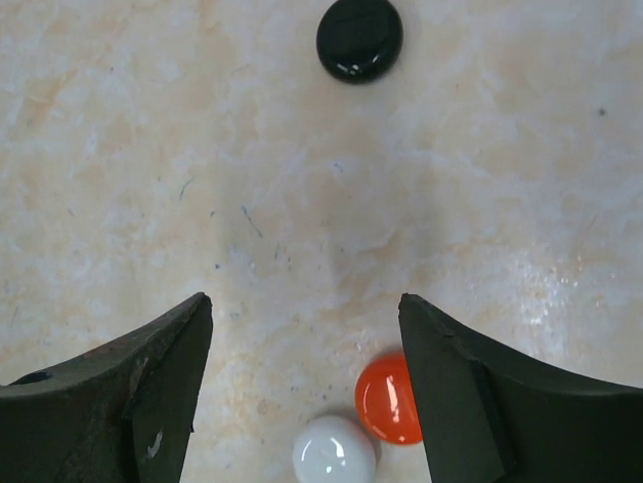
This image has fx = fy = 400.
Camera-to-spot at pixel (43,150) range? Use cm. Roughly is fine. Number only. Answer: 31
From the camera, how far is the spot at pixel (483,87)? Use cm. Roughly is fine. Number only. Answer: 22
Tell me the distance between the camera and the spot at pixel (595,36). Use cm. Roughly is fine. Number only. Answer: 20
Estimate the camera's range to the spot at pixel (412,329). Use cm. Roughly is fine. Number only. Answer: 14
